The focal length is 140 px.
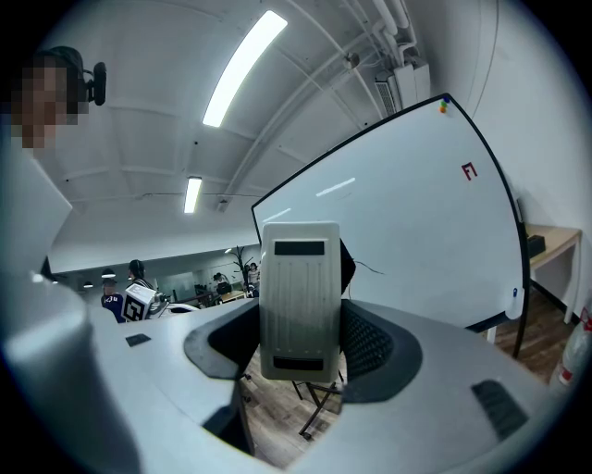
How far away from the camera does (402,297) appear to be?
428 millimetres

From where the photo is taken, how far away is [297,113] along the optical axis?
200.3 centimetres

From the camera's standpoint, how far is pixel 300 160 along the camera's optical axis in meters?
3.490

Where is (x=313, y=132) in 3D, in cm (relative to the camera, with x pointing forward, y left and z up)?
(268.6, -33.2, 218.2)

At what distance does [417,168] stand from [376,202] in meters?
0.204

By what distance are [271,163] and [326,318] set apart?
3.716 m

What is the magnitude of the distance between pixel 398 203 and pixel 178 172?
3.847 metres

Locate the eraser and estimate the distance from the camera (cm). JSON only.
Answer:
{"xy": [299, 297], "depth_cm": 9.0}

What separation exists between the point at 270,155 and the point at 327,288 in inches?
138.25

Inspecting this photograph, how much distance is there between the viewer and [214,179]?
3074mm

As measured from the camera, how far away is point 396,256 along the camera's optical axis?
1.471ft

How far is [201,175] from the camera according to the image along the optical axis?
2829mm

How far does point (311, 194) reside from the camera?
652mm

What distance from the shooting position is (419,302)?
0.390m

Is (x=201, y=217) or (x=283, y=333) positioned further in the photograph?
(x=201, y=217)

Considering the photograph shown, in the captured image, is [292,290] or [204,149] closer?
[292,290]

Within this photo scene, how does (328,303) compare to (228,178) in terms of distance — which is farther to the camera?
(228,178)

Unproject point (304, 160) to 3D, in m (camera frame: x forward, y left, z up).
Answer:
(3.540, -0.184, 1.940)
